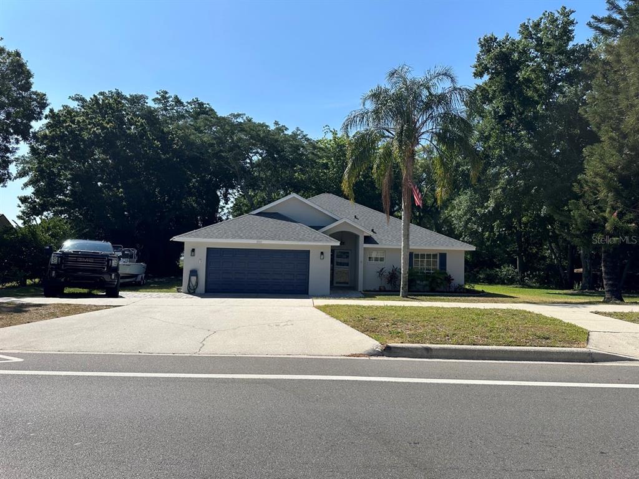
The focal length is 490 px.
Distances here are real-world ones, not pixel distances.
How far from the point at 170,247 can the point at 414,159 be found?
88.8ft

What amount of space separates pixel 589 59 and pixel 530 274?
64.6ft

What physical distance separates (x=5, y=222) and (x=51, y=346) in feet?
159

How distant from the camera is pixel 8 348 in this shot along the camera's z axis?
855 centimetres

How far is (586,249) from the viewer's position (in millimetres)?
20438

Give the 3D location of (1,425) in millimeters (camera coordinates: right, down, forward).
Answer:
(-3143, 1835, 4832)

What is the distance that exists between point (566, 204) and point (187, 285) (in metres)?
17.2

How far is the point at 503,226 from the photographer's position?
33531 mm

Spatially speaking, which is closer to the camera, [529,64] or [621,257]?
[621,257]

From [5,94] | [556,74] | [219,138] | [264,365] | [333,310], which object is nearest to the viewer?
[264,365]

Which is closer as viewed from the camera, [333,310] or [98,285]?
[333,310]

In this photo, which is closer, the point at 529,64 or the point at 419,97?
the point at 419,97

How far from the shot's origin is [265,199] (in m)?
43.8

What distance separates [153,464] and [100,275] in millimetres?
15064

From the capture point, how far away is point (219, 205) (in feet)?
144

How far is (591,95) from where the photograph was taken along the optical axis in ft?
66.0

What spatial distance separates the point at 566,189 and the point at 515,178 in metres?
6.69

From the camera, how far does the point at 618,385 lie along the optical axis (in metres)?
6.76

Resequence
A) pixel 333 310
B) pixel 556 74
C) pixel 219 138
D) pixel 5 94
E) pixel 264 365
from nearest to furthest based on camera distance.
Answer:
pixel 264 365 → pixel 333 310 → pixel 5 94 → pixel 556 74 → pixel 219 138

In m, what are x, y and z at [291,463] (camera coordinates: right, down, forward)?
(-0.23, 1.87, 4.07)

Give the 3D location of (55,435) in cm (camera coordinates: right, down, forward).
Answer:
(-248, 184, 459)

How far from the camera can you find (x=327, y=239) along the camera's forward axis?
21.6 m

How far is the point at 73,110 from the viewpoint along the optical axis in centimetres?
3616
